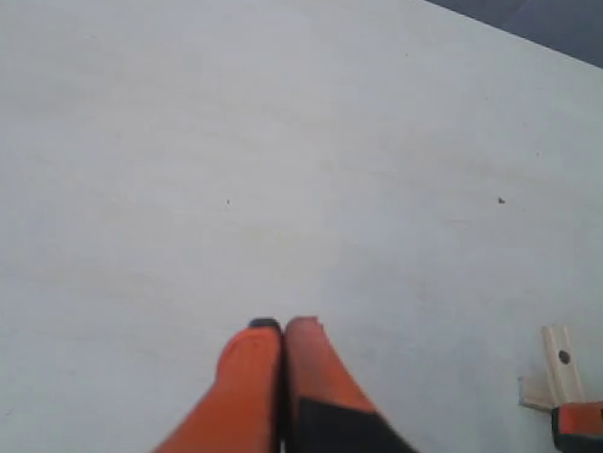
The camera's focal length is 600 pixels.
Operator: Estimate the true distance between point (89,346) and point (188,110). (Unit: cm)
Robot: 17.3 cm.
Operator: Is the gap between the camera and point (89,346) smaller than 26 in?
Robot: Yes.
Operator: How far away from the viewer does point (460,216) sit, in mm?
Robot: 466 mm.
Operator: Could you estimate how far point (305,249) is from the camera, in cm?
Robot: 39.8 cm.
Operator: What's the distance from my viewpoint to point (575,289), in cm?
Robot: 47.9 cm.
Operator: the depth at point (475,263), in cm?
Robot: 45.1 cm.
